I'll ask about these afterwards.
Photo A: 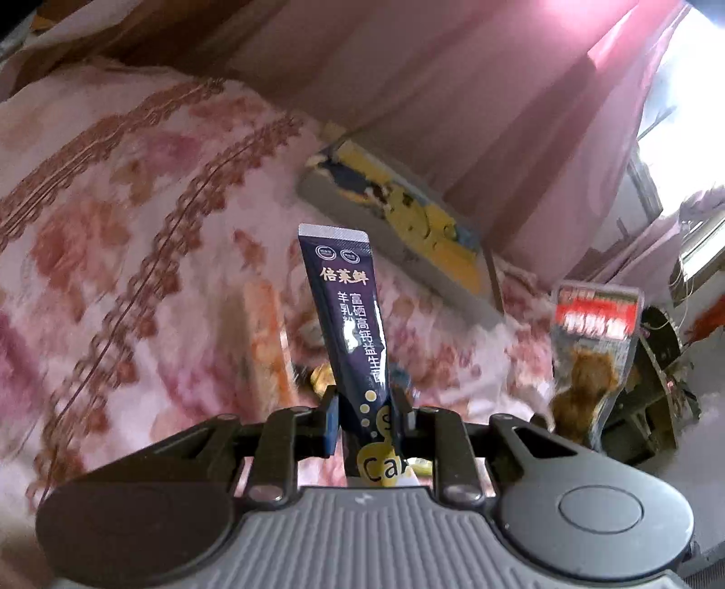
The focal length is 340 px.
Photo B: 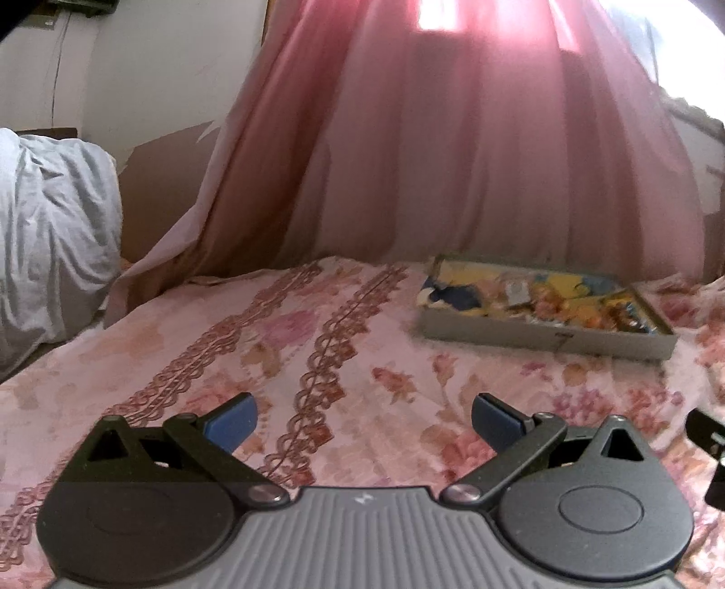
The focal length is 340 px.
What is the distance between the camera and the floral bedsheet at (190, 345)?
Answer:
Roughly 39.9 centimeters from the viewpoint.
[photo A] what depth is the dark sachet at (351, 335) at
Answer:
14.8 centimeters.
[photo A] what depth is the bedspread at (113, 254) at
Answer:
Estimated at 24.1 centimeters.
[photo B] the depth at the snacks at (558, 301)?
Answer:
I'd say 40.0 centimeters.
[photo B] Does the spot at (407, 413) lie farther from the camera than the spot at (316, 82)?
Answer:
no
